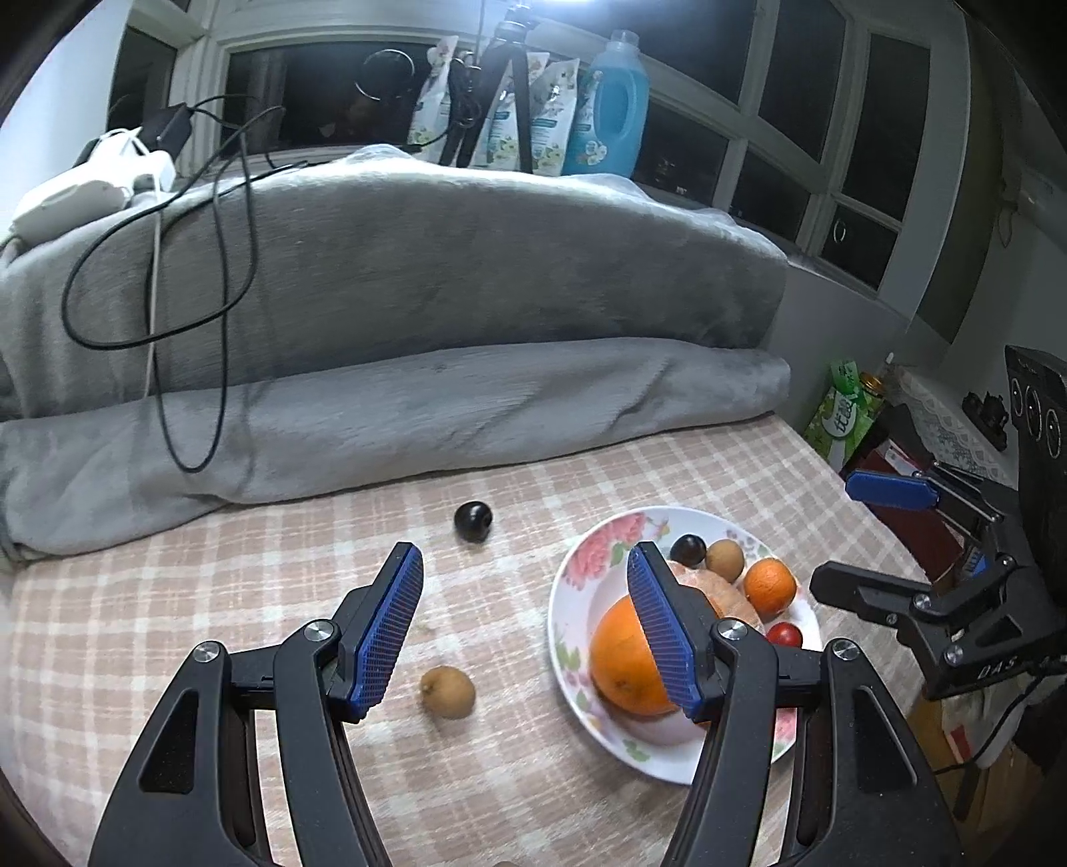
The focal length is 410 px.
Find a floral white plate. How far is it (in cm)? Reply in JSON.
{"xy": [580, 660], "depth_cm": 18.0}
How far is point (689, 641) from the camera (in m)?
0.073
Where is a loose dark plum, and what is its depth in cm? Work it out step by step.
Position in the image: (473, 521)
Edge pixels: (473, 500), (473, 543)
Size in the image = 543 − 500 = 43 px
Real size ≈ 2.8 cm
Distance from the camera = focal length × real size ÷ size in the image = 410 × 2.8 ÷ 43 = 26.7 cm
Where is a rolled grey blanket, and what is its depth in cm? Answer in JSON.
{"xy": [400, 414], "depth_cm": 26.0}
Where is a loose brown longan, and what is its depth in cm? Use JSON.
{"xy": [447, 691], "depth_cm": 16.1}
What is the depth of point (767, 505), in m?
0.328
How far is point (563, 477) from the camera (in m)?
0.315
